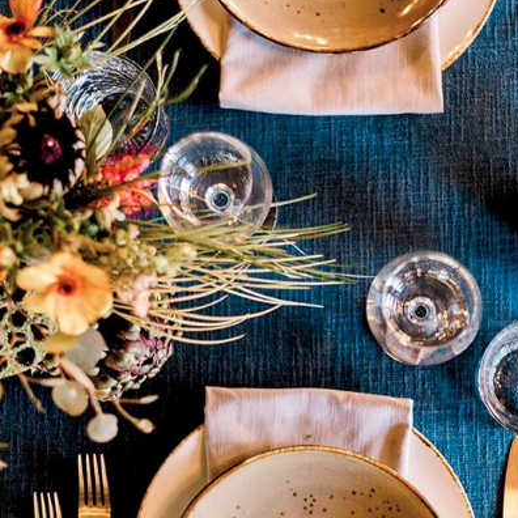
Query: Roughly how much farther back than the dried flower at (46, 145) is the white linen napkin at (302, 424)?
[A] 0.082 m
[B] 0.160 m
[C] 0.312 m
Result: C
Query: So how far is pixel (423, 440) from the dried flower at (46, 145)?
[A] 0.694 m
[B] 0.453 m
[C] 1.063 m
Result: B
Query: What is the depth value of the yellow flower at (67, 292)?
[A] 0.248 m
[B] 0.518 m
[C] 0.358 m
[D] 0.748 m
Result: D
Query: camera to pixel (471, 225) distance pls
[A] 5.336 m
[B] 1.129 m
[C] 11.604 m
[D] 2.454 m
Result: B
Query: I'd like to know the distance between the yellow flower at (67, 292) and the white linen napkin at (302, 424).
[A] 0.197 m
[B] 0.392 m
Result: B
